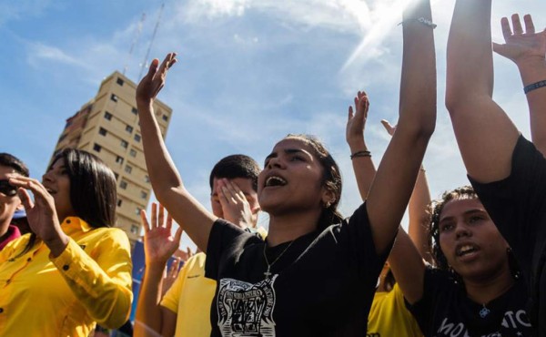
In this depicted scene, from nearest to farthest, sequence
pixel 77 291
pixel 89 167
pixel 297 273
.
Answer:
pixel 297 273
pixel 77 291
pixel 89 167

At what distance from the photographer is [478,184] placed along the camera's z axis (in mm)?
1474

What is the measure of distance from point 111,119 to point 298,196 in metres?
55.0

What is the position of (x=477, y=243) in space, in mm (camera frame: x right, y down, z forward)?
(998, 367, 2320)

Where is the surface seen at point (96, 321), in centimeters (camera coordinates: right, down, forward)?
(-96, 84, 259)

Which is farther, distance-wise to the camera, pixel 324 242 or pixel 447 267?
pixel 447 267

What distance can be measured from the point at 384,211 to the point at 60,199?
220 cm

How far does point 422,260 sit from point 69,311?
1892mm

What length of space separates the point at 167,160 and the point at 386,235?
1.36 m

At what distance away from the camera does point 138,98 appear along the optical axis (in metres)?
2.64

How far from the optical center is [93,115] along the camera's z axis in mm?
54594

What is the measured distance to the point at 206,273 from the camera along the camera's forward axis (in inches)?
87.2

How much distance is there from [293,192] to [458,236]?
2.88ft

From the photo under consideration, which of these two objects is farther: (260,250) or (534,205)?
(260,250)

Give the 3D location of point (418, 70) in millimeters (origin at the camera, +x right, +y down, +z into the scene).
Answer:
(553, -373, 1809)

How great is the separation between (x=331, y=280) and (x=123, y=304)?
1384 mm

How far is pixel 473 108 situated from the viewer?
5.05 feet

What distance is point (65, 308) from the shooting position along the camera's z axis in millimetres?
2516

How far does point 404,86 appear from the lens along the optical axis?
1.82 m

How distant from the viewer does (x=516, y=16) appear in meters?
2.29

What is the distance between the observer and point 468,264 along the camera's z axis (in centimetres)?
229

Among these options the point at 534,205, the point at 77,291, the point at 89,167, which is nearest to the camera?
the point at 534,205

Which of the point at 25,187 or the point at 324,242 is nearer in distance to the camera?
the point at 324,242
